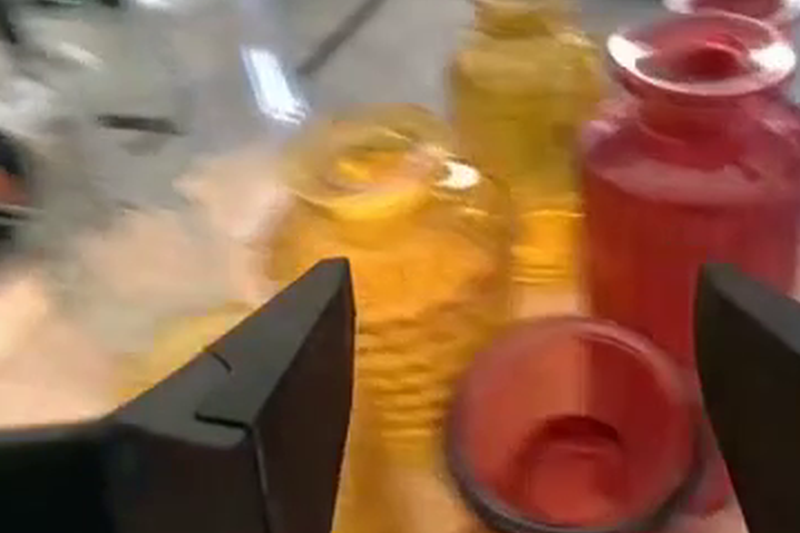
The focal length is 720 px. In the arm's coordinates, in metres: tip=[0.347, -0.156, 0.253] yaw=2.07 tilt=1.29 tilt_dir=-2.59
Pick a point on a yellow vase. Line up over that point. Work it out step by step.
Yellow vase: at (527, 72)
Spot straight below the gripper: (565, 443)
Gap right in the image: about 0.001 m
Gap up in the image: about 0.129 m
Image right, in the arm's axes = (cos(yaw), sin(yaw)) = (cos(2.07), sin(2.07)) = (-0.479, 0.878)
Image up, in the arm's axes = (-sin(yaw), cos(yaw)) = (-0.878, -0.479)
Move = gap right * image right + gap up * image up = 0.001 * (-0.479, 0.878) + 0.129 * (-0.878, -0.479) = (-0.114, -0.061) m
New position = tip + move = (0.347, -0.156) + (-0.114, -0.061) = (0.233, -0.217) m
Length of the move = sqrt((-0.114)^2 + (-0.061)^2) = 0.129 m
Lined up before moving (within 0.02 m)? 0.129 >= 0.02, so no
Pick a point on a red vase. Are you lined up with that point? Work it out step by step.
Red vase: at (700, 152)
Spot straight below the gripper: (565, 443)
Gap right in the image: about 0.033 m
Gap up in the image: about 0.040 m
Image right, in the arm's axes = (cos(yaw), sin(yaw)) = (cos(2.07), sin(2.07)) = (-0.479, 0.878)
Image up, in the arm's axes = (-sin(yaw), cos(yaw)) = (-0.878, -0.479)
Move = gap right * image right + gap up * image up = 0.033 * (-0.479, 0.878) + 0.040 * (-0.878, -0.479) = (-0.051, 0.010) m
New position = tip + move = (0.347, -0.156) + (-0.051, 0.010) = (0.296, -0.146) m
Length of the move = sqrt((-0.051)^2 + 0.010^2) = 0.052 m
Lined up (within 0.02 m)? 0.052 >= 0.02, so no
